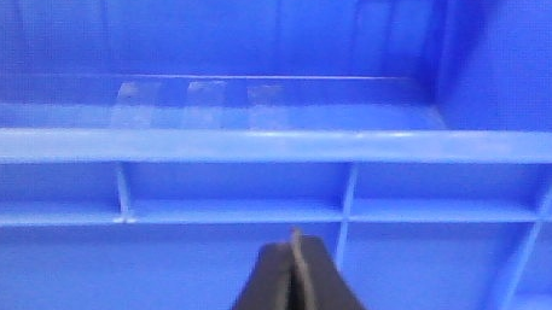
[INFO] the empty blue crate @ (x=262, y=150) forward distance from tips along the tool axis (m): 0.06
